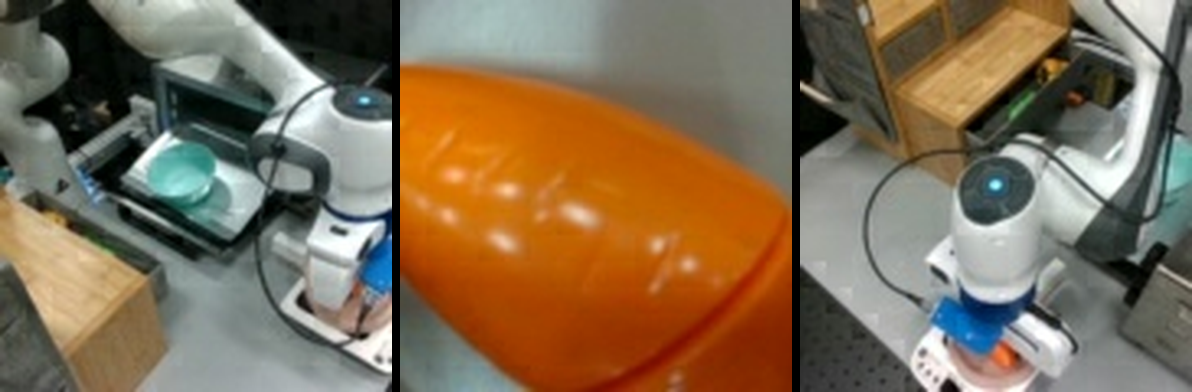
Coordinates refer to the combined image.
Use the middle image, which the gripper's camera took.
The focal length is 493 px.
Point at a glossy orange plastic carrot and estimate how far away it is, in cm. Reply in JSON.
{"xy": [581, 246], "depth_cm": 4.3}
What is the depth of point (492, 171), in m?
0.045
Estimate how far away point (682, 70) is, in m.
0.066
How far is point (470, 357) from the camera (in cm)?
8.4
